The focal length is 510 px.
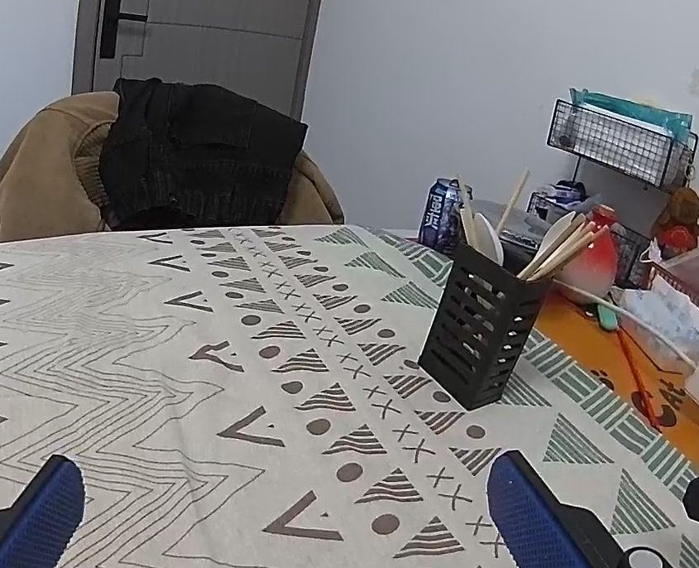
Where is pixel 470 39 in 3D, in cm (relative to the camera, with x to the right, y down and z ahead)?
(33.9, -65.4, 123.1)

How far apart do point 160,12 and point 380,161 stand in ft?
3.02

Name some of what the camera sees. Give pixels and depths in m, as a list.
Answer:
- black jacket (193, 158): 0.690 m
- black slotted utensil holder (483, 328): 0.409 m
- patterned tablecloth (160, 448): 0.301 m

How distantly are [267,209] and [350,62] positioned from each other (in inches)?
45.74

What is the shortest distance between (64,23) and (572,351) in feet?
5.52

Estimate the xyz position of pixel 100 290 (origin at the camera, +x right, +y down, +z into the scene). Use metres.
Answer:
(-0.238, 0.004, 0.447)

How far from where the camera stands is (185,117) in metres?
0.70

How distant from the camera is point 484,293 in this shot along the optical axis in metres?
0.41

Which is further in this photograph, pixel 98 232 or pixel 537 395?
pixel 98 232

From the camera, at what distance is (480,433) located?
392 mm

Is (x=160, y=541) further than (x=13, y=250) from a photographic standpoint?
No

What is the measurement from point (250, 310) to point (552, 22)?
40.18 inches

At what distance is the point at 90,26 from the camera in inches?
53.98

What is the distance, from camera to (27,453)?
261 mm

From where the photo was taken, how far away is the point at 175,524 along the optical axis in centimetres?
25.2

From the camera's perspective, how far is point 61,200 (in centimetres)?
57.4

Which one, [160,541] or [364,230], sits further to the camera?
[364,230]

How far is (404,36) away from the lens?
1.43 metres
